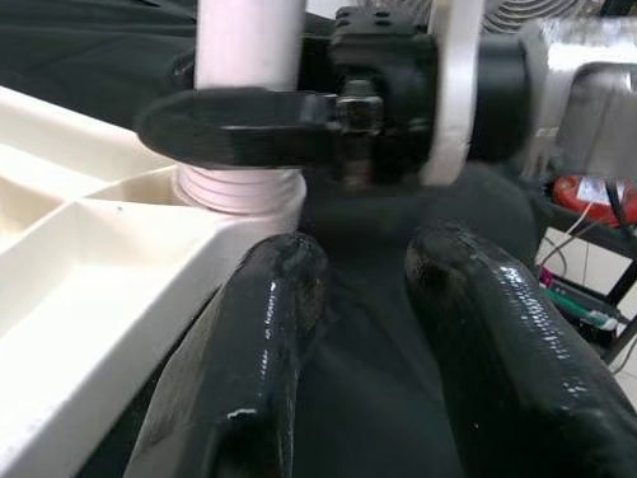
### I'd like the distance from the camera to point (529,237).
0.283 metres

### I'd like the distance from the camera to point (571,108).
0.167 metres

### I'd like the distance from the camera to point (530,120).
0.169 metres

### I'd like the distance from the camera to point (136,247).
0.179 metres

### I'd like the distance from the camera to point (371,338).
0.198 metres

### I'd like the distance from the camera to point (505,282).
0.071 metres

